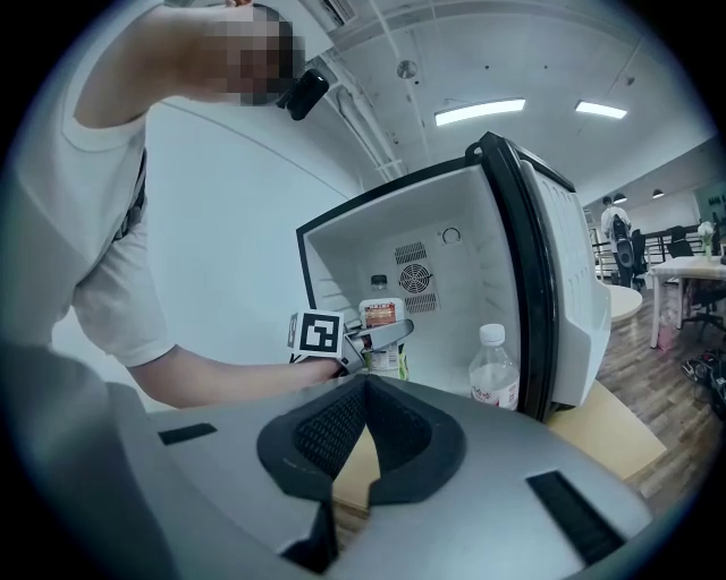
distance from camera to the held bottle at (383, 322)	29.1 cm.
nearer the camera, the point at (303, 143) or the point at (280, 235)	The point at (280, 235).
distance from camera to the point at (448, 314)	43.2 cm.
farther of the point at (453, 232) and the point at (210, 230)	The point at (210, 230).
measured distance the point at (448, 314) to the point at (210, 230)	95.9 cm.
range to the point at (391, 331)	27.3 cm.
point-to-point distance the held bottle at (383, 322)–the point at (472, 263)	29.0 cm.
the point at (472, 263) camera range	39.2 cm.
